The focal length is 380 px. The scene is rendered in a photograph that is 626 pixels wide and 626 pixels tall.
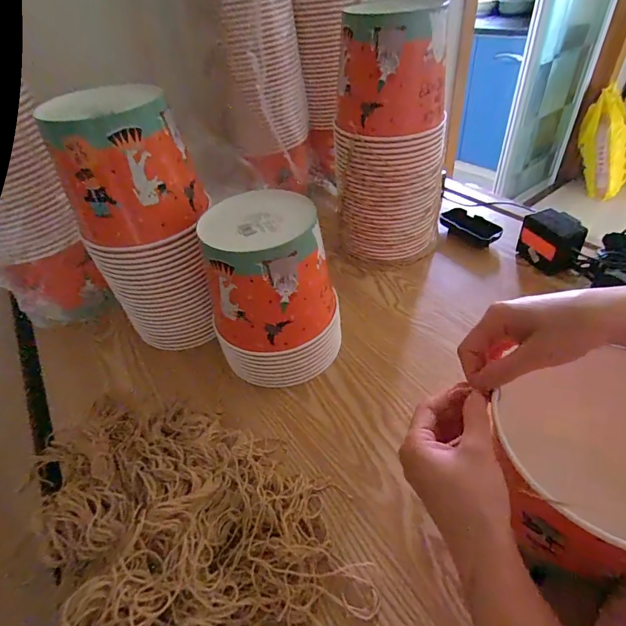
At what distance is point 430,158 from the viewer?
0.543m

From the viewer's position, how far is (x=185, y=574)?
0.992 ft

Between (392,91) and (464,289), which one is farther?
(464,289)

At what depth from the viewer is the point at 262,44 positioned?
1.954ft

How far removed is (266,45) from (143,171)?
0.352 m

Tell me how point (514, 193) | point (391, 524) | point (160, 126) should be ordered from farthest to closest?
point (514, 193) > point (160, 126) > point (391, 524)

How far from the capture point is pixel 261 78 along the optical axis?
0.617m

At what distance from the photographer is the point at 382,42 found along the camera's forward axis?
44.0 centimetres

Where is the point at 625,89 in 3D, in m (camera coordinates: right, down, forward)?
(1.543, -1.106, 1.885)

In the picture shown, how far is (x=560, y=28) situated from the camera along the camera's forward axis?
1.549m

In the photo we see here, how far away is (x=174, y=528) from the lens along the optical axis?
322 millimetres

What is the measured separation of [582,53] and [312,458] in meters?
2.168

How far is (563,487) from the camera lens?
408mm

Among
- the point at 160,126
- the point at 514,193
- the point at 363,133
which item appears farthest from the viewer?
the point at 514,193

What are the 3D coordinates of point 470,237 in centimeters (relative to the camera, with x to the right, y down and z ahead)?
(27.2, -13.0, 65.8)

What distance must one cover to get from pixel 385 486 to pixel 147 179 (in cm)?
40.1

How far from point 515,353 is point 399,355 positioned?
0.220m

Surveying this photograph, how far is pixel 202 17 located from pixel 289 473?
0.629 metres

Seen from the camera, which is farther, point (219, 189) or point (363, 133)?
point (219, 189)

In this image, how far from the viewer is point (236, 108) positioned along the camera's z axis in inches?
25.10

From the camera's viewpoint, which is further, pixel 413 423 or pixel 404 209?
pixel 404 209

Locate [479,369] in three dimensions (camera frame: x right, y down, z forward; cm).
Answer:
(13.2, 4.5, 30.3)

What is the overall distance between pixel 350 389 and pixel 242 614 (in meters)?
0.243
